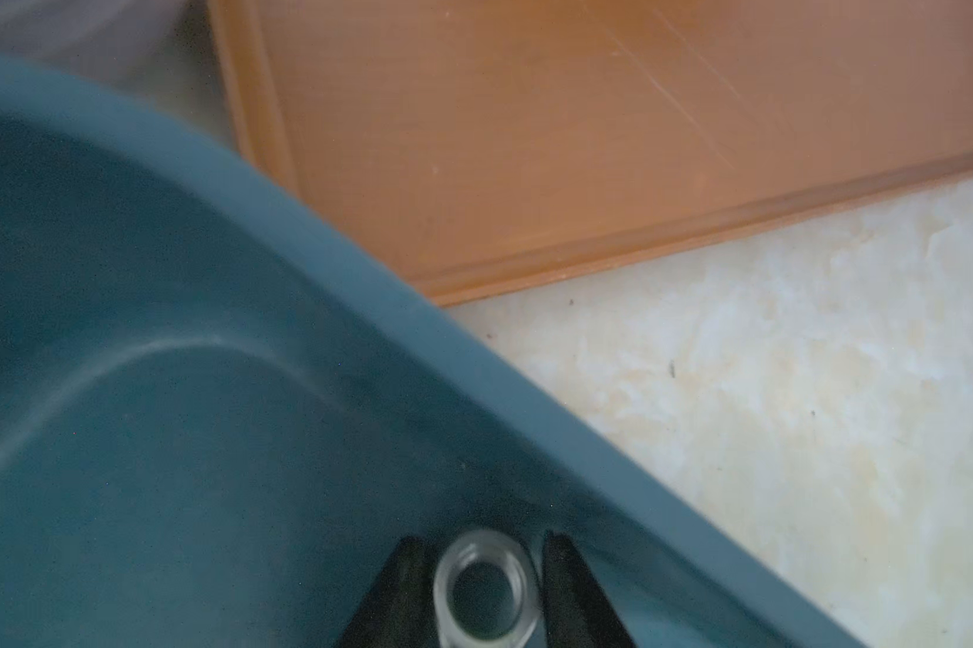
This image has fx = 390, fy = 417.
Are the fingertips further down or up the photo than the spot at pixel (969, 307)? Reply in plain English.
The fingertips are further down in the photo.
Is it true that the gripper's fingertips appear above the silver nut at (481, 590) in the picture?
Yes.
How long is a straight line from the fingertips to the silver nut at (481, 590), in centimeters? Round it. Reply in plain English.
Distance from the fingertips to the silver nut at (481, 590): 1 cm.
